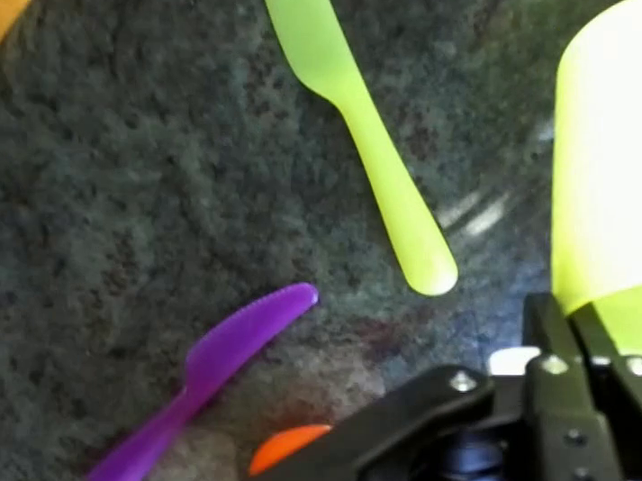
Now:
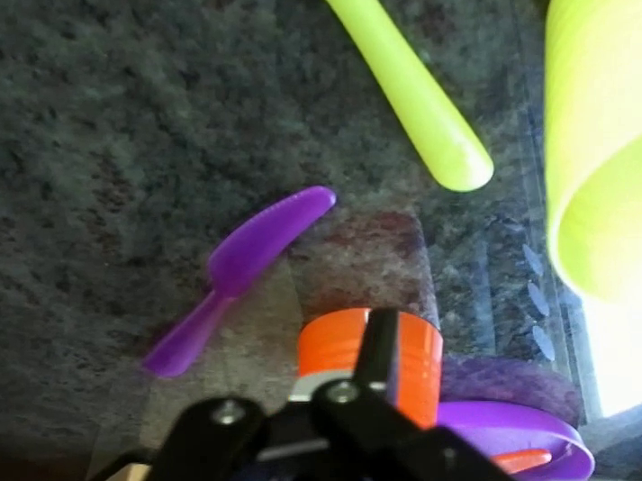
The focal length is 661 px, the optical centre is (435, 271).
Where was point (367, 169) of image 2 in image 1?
[349, 270]
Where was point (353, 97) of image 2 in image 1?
[348, 200]
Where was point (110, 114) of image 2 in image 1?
[142, 197]
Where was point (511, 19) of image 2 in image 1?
[479, 146]
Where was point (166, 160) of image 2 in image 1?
[177, 246]
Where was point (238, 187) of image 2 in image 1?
[233, 279]
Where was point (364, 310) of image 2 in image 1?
[323, 428]
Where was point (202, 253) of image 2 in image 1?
[182, 348]
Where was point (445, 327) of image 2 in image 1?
hidden
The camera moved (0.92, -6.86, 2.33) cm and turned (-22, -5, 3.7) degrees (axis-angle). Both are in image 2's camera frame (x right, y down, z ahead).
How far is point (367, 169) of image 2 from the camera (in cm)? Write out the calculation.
Match in image 1: (349, 270)
Lens distortion: small
Without the rotation = (349, 270) rotated by (22, 5, -3.7) degrees = (395, 8)
Disparity in y = 8 - 169 = -161 px
Pixels from centre = 8 - 271 = -263 px
Depth = (focal length × move down - pixels from centre × move ahead) / disparity = (661 × (-6.86) - (-263) × 2.33) / (-161) = (-4534.46 - (-612.79)) / (-161) = -3921.67 / (-161) = 24.4 cm
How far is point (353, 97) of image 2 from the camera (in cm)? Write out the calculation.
Match in image 1: (348, 200)
Lens distortion: small
Without the rotation = (348, 200) rotated by (22, 5, -3.7) degrees = (386, -76)
Disparity in y = -76 - 97 = -173 px
Pixels from centre = -76 - 271 = -347 px
Depth = (focal length × move down - pixels from centre × move ahead) / disparity = (661 × (-6.86) - (-347) × 2.33) / (-173) = (-4534.46 - (-808.51)) / (-173) = -3725.95 / (-173) = 21.5 cm
